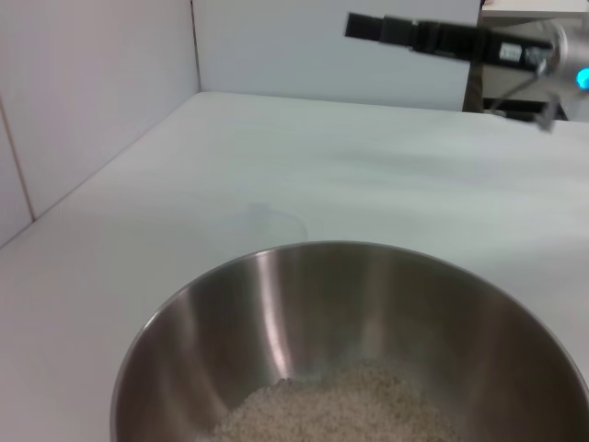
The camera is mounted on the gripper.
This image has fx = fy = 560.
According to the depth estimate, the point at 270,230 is 0.532 metres from the camera.
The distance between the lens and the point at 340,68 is 0.794 metres.
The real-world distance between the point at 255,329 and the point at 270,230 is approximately 0.162 metres.
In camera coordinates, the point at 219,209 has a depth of 0.568 metres.
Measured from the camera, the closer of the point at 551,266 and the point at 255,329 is the point at 255,329.
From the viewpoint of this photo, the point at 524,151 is 0.665 metres away.
